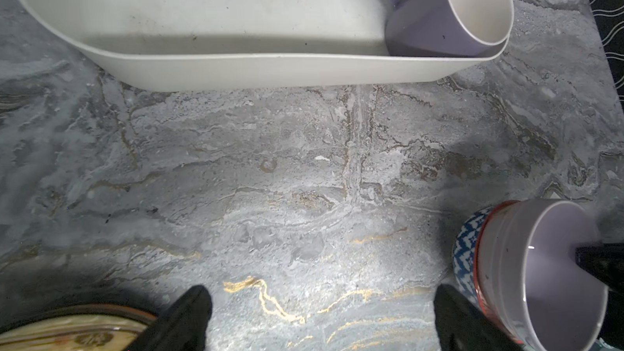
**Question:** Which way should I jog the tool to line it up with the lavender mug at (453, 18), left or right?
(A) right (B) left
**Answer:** A

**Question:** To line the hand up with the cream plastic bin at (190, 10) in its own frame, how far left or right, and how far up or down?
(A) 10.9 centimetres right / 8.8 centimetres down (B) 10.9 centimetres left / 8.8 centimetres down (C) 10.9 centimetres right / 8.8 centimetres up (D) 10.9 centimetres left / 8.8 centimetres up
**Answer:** D

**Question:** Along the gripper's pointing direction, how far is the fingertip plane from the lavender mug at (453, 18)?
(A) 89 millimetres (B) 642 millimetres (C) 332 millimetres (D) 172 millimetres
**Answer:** D

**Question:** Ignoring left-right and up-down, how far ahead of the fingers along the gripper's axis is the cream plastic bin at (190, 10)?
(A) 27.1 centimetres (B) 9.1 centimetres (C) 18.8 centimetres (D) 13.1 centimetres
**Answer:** C

